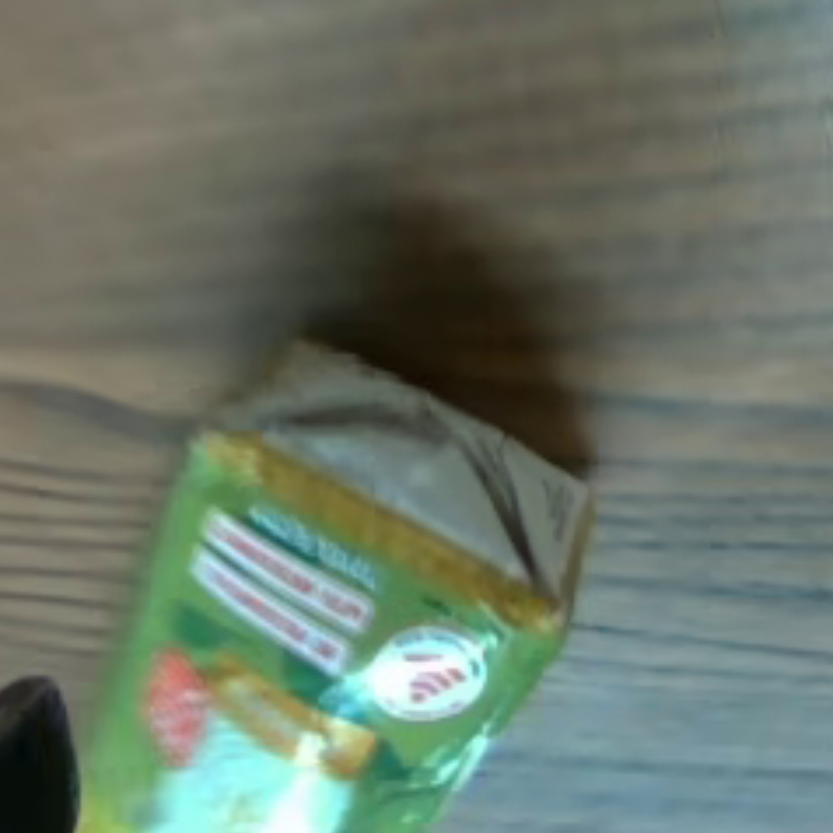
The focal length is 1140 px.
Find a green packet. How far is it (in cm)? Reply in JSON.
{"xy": [334, 659], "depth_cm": 14.4}
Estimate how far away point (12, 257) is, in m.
0.19
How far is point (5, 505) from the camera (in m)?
0.21
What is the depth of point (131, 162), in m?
0.18
